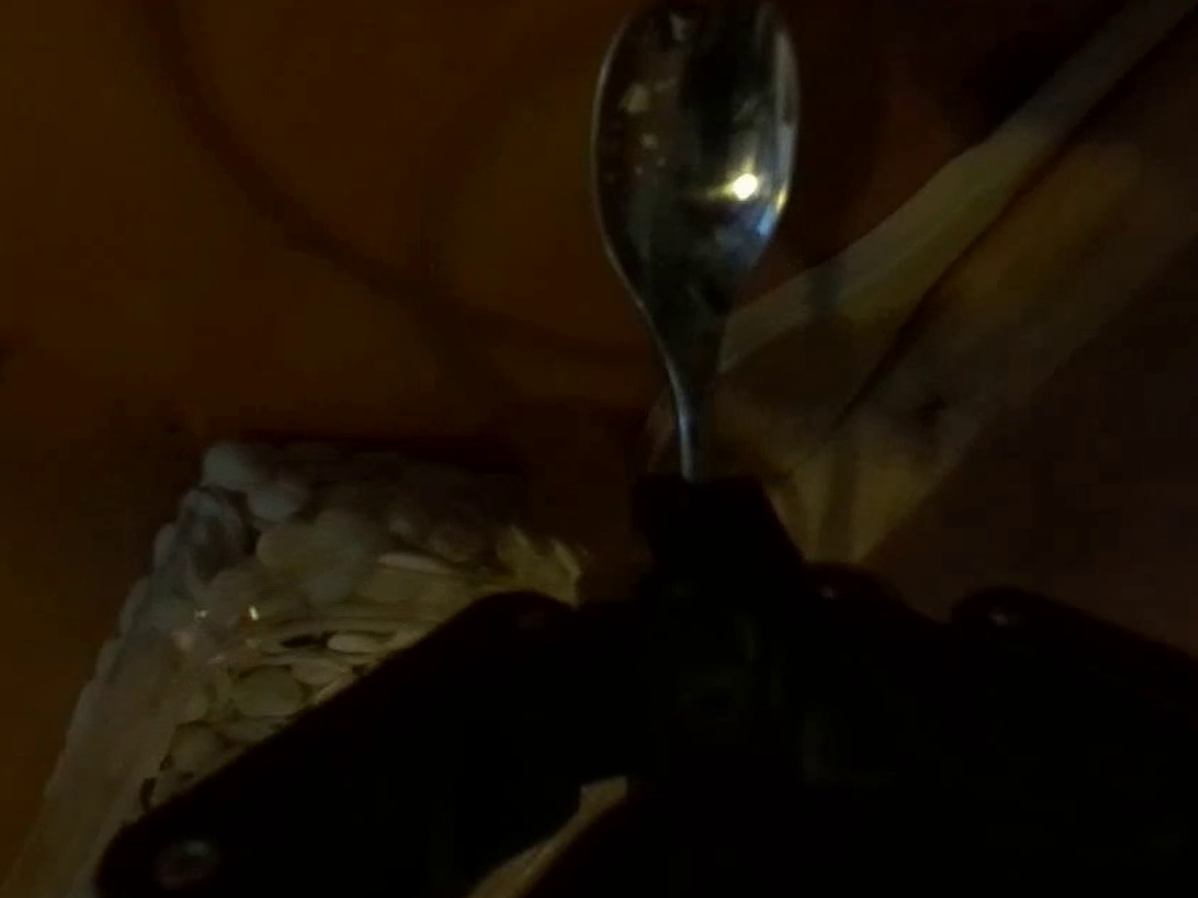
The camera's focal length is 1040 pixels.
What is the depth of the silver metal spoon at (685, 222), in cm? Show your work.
True size ~ 2.8 cm
Endpoints: (599, 222), (780, 222)
Apparent size = 780 - 599 = 181 px
Depth = focal length * true size / apparent size = 1040 * 2.8 / 181 = 16.1 cm
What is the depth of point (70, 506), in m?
0.224
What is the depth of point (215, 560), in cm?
22.5
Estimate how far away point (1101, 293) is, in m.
0.255
